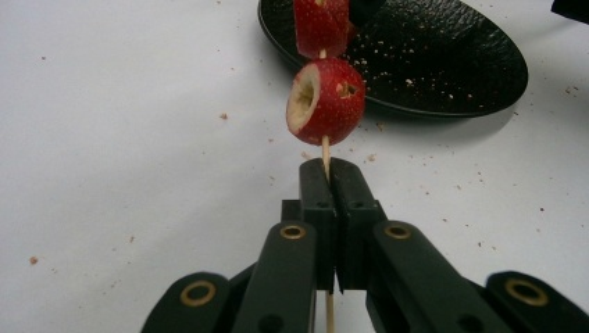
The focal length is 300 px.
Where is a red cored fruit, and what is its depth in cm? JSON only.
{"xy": [328, 92], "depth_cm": 8.4}
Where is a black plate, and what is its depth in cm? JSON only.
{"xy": [438, 61], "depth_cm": 23.6}
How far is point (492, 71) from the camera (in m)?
0.226
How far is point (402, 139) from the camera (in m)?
0.188
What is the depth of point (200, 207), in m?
0.140
